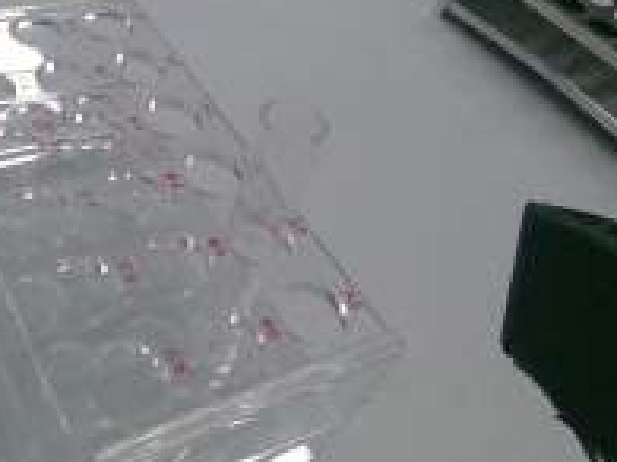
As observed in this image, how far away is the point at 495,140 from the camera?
36.7 centimetres

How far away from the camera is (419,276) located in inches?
11.28

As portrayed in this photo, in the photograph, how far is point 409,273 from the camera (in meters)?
0.286

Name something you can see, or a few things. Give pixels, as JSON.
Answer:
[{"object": "clear acrylic rack", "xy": [134, 280]}]

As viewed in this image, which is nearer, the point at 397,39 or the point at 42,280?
the point at 42,280

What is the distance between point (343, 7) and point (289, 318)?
296 mm

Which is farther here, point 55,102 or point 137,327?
point 55,102

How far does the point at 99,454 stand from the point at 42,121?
0.097 meters

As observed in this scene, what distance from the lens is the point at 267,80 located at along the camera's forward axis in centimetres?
34.4

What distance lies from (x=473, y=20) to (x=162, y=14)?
7.20 inches

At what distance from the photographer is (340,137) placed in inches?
13.00

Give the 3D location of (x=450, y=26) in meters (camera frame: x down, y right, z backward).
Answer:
(-0.123, 0.082, -0.438)

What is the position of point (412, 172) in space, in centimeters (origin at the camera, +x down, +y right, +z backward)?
(-2.7, 4.5, -33.0)

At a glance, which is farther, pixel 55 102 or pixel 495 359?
pixel 495 359

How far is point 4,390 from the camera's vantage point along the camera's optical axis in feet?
0.642

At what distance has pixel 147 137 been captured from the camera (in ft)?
0.614

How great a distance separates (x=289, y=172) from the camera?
15.9 cm
